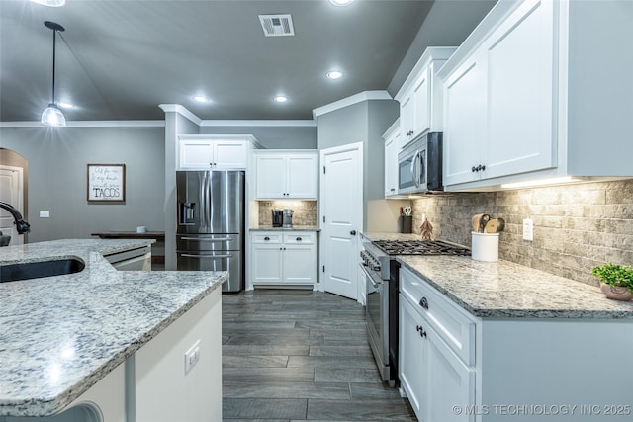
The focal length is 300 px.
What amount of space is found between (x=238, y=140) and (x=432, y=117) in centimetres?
309

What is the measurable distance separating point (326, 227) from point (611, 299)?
3.35m

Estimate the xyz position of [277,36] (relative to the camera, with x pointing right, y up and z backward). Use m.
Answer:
(-0.34, 1.52, -2.60)

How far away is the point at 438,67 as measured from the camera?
6.80ft

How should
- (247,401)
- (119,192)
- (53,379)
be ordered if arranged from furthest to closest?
(119,192)
(247,401)
(53,379)

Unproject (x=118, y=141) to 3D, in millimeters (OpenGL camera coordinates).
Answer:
(-3561, 1243, -5375)

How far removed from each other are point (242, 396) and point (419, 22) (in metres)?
3.03

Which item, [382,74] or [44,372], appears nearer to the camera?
[44,372]

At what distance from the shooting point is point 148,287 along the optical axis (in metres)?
1.20

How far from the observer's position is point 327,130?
14.3 ft

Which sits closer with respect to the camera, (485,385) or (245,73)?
(485,385)

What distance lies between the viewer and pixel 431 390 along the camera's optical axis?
4.65 ft

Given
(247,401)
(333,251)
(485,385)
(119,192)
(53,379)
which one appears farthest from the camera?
(119,192)

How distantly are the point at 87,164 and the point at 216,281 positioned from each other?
5.60 metres

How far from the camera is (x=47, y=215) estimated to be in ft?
17.7

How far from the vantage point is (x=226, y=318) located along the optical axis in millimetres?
3268

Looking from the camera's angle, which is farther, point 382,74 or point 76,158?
point 76,158

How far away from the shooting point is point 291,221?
15.8ft

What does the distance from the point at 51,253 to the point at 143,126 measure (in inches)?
159

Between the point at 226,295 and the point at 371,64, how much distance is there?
11.3 ft

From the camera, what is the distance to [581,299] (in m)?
1.08

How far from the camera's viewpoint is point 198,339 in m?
1.17

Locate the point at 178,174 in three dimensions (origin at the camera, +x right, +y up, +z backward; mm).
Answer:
(-1991, 528, -4320)
